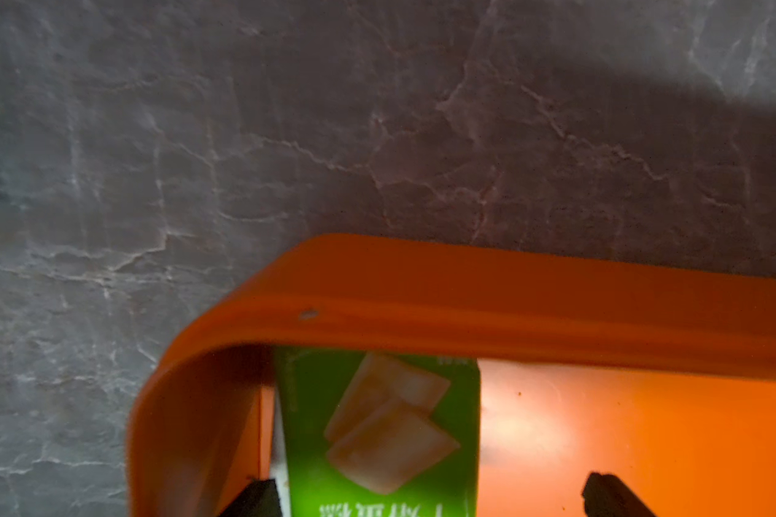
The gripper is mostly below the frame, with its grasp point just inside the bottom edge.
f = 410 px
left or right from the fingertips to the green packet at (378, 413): left
